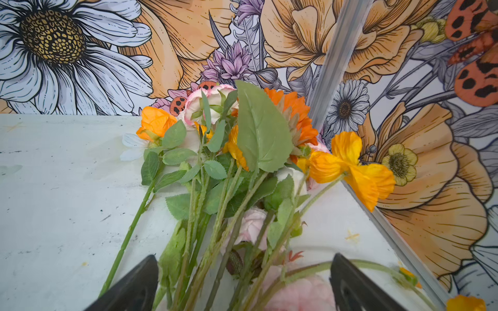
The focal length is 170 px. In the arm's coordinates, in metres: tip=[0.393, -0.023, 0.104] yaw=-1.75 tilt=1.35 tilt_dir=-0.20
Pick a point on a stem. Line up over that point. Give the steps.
Stem: pixel (140, 211)
Spot straight below the gripper: (236, 305)
Gap right in the picture ≈ -0.119 m
Gap up in the picture ≈ 0.087 m
Picture right, in the arm's axes = (cos(yaw), sin(yaw)) = (cos(-1.75), sin(-1.75)) = (-0.178, -0.984)
Picture up, in the arm's axes = (-sin(yaw), cos(yaw)) = (0.984, -0.178)
Move = gap right · picture right + gap up · picture up = -0.119 · (-0.178, -0.984) + 0.087 · (0.984, -0.178) = (0.107, 0.102) m
Goal = tip + move = (0.393, -0.023) + (0.107, 0.102) = (0.500, 0.079) m
Distance to move = √(0.107² + 0.102²) = 0.148 m
Lined up before moving (within 0.02 m)? 0.148 ≥ 0.02, so no
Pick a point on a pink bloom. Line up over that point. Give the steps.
Pink bloom: pixel (306, 295)
Spot straight below the gripper: (236, 305)
Gap right in the picture ≈ 0.049 m
Gap up in the picture ≈ -0.001 m
Picture right, in the arm's axes = (cos(yaw), sin(yaw)) = (cos(-1.75), sin(-1.75)) = (-0.178, -0.984)
Picture up, in the arm's axes = (-sin(yaw), cos(yaw)) = (0.984, -0.178)
Move = gap right · picture right + gap up · picture up = 0.049 · (-0.178, -0.984) + (-0.001) · (0.984, -0.178) = (-0.010, -0.048) m
Goal = tip + move = (0.393, -0.023) + (-0.010, -0.048) = (0.383, -0.071) m
Distance to move = √((-0.010)² + (-0.048)²) = 0.049 m
Lined up before moving (within 0.02 m)? 0.049 ≥ 0.02, so no
